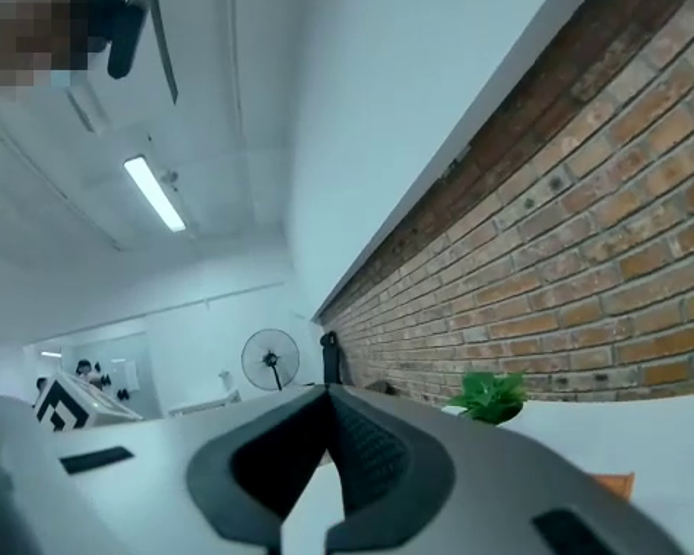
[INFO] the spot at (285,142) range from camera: 214.3 cm.
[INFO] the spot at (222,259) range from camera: 317.7 cm.
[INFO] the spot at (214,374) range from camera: 259.7 cm.
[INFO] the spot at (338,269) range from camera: 152.0 cm.
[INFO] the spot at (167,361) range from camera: 245.4 cm.
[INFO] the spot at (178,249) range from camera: 302.1 cm.
